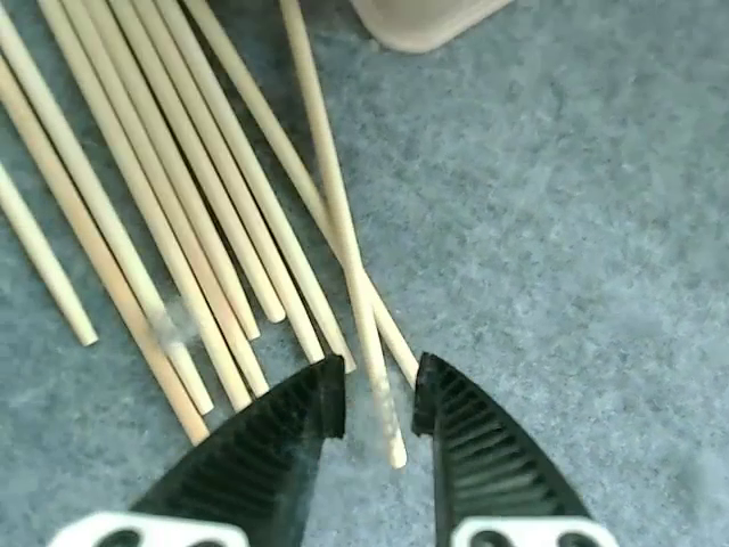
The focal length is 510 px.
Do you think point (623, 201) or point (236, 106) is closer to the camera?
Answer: point (236, 106)
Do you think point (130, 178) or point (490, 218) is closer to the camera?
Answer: point (130, 178)
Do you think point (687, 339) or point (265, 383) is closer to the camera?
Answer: point (265, 383)
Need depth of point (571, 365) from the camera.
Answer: 18.3 cm
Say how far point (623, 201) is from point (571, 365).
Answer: 6.3 cm
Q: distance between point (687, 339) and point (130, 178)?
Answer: 20.0 cm
